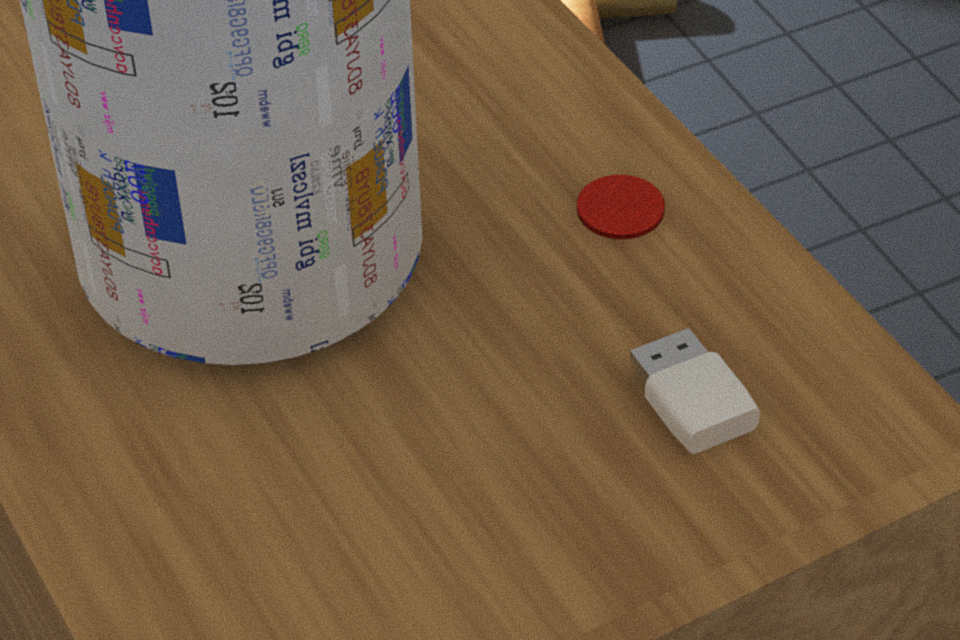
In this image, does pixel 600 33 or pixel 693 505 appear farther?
pixel 600 33

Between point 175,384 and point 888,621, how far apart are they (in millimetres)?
156

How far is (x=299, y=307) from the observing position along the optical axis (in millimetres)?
441

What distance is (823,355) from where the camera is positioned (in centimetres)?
45.6

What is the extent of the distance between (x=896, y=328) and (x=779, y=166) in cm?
12.1

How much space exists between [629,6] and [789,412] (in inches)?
28.81

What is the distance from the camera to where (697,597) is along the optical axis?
1.352ft

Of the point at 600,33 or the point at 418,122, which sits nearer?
the point at 418,122

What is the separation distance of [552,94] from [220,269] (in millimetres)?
119

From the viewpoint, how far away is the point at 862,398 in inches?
17.61

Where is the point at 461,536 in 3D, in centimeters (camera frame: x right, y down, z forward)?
(-0.4, 4.2, 42.4)

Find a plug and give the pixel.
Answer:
(694, 391)

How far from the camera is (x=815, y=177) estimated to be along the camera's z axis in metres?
1.076

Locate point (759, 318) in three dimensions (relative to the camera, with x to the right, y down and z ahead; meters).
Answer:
(0.060, 0.000, 0.464)

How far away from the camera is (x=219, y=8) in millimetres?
384

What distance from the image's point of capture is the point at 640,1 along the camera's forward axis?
115.2 cm

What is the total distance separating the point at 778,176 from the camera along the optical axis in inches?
42.40

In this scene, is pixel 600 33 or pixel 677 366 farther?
pixel 600 33
